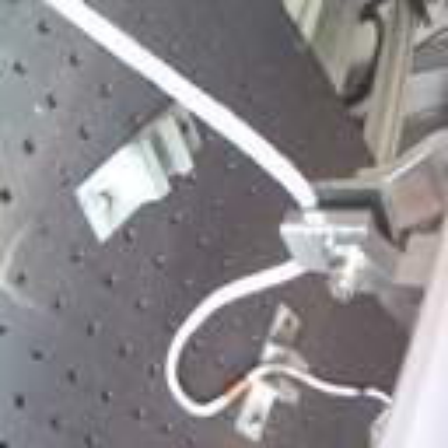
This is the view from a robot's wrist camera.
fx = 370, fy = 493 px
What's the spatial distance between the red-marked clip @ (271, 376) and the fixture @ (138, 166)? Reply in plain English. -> Best guess: 17.2cm.
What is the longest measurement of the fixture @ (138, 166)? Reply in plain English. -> Estimated 8.6cm.
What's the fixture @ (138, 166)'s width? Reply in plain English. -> Maybe 3.7cm.
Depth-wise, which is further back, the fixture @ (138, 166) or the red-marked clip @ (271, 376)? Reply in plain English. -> The red-marked clip, by depth.
